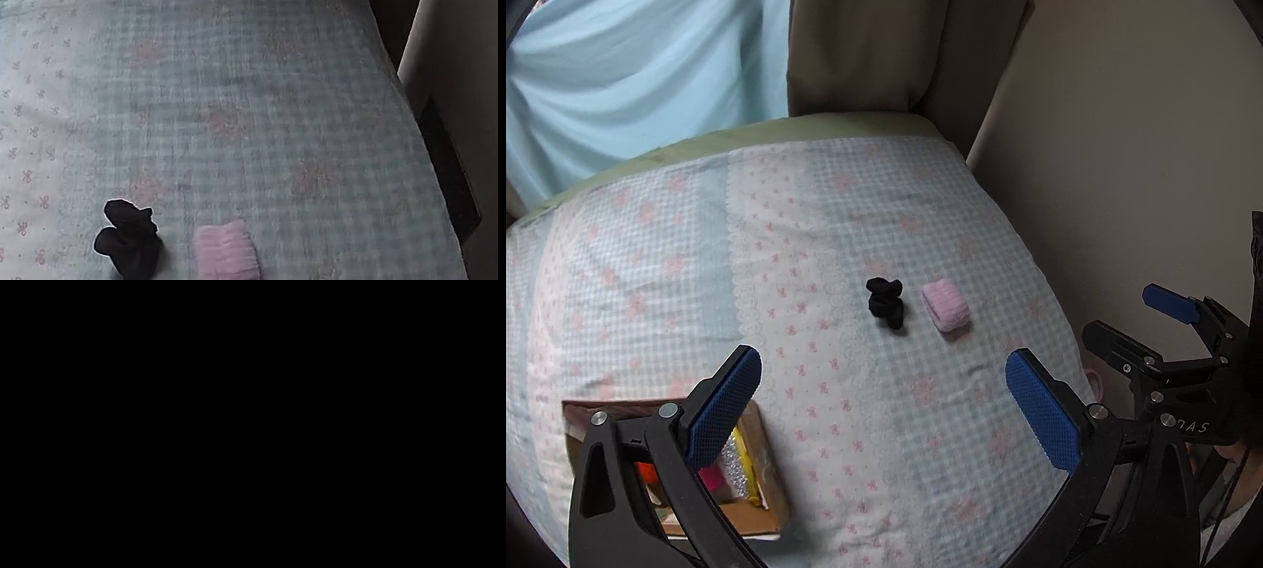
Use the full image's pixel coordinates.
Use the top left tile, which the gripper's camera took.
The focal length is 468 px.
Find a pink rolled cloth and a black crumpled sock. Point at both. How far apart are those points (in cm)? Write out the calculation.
Pink rolled cloth: at (230, 268), depth ≈ 38.5 cm
Black crumpled sock: at (131, 241), depth ≈ 41.4 cm
Difference across the image ≈ 8.9 cm
Depth difference = 41.4 − 38.5 = 2.9 cm
Distance = √(difference across the image² + depth difference²) = √(8.9² + 2.9²) = 9.4 cm
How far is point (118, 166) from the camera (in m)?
0.495
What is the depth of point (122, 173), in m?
0.489
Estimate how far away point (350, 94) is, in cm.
52.3
